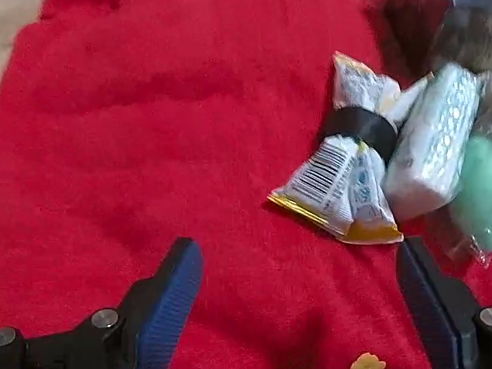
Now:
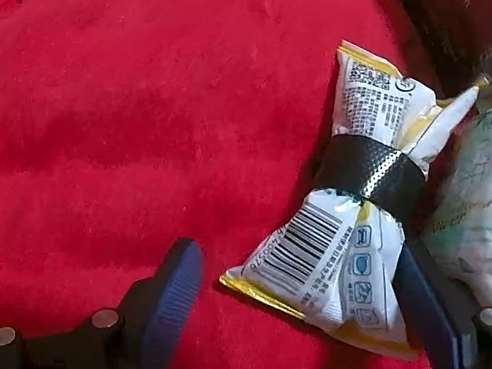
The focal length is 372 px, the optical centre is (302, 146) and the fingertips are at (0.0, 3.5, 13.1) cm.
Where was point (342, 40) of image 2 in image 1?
[337, 51]
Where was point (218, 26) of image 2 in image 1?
[259, 33]
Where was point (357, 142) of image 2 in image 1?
[352, 111]
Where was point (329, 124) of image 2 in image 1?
[333, 102]
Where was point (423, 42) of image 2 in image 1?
[398, 40]
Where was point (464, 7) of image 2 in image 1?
[418, 15]
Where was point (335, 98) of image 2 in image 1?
[335, 87]
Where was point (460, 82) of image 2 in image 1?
[420, 67]
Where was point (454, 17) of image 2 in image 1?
[414, 22]
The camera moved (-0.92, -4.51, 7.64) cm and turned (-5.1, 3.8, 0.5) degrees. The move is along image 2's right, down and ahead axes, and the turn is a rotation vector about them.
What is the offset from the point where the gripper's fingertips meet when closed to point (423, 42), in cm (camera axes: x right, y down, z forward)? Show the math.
Same point in image 1: (398, 40)
Lens distortion: large, but it mostly cancels out here
Without the rotation = (398, 40) rotated by (5.1, -3.8, -0.5) degrees = (373, 4)
Parallax in x = 373 - 423 = -50 px
Pixels from centre = 373 - 302 = 71 px
Depth = (focal length × move right - pixels from centre × move ahead) / parallax = (372 × (-0.92) - 71 × 7.64) / (-50) = (-342.24 - 542.44) / (-50) = -884.68 / (-50) = 17.7 cm
Right of the camera ≈ 6.2 cm
Down from the camera ≈ -5.3 cm
Offset = (right, down, depth) - fingertips = (6.2, -5.3, 17.7) - (0.0, 3.5, 13.1) = (6.2, -8.8, 4.6) cm
Between the fingers? no
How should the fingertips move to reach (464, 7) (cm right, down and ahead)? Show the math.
Same point in image 1: (418, 15)
Lens distortion: too large to triangulate
Depth by eye ≈ 14.1 cm
Right of the camera ≈ 7.0 cm
Down from the camera ≈ -6.0 cm
Offset = (right, down, depth) - fingertips = (7.0, -6.0, 14.1) - (0.0, 3.5, 13.1) = (7.0, -9.5, 1.0) cm
Between the fingers? no
